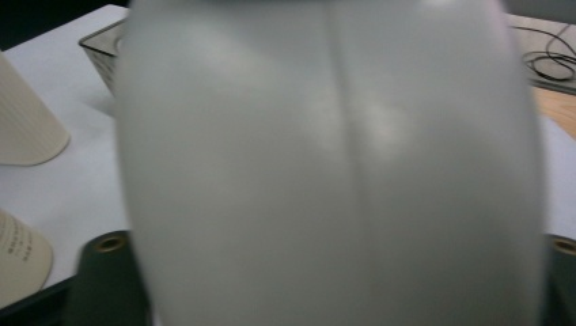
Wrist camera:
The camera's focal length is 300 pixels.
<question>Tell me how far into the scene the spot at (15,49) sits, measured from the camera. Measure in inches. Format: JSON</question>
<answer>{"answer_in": 18}</answer>
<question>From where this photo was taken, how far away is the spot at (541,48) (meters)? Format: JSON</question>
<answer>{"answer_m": 1.20}</answer>
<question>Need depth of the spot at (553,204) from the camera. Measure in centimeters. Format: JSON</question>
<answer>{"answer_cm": 24}</answer>
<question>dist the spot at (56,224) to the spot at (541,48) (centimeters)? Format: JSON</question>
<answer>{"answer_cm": 164}</answer>
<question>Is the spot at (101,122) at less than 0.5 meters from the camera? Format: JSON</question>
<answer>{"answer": true}</answer>
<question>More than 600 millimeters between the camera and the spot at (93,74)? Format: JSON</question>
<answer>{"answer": false}</answer>
